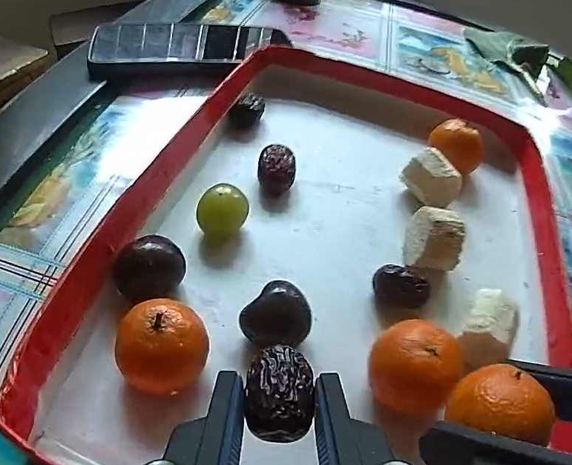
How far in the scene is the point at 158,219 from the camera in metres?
0.21

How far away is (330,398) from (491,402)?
54mm

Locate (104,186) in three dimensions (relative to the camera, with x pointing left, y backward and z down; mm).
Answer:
(99, -236, -26)

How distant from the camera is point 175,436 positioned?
0.09m

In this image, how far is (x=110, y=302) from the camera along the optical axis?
0.18m

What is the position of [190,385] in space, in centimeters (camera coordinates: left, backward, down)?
(3.6, -16.2, 5.7)

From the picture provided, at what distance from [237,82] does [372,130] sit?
95mm

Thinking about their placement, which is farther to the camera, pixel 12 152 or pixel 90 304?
pixel 12 152

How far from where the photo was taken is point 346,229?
0.760 ft

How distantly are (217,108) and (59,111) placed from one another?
0.11 metres

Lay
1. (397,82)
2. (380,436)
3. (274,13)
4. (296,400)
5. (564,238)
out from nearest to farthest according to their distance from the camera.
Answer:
(380,436)
(296,400)
(564,238)
(397,82)
(274,13)

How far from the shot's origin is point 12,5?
1219 millimetres

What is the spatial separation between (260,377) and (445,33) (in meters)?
0.51

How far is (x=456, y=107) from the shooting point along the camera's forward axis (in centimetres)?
30.2

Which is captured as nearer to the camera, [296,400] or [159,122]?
[296,400]

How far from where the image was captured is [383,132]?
301 millimetres

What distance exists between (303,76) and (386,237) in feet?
0.49

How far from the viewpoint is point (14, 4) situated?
1218 millimetres

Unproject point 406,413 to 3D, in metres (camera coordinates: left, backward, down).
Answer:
(-0.048, -0.166, 0.071)

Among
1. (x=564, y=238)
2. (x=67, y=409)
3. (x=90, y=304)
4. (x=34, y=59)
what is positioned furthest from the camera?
(x=34, y=59)

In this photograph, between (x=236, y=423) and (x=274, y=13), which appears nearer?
(x=236, y=423)

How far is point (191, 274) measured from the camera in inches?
7.81

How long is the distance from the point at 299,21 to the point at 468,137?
0.855 feet
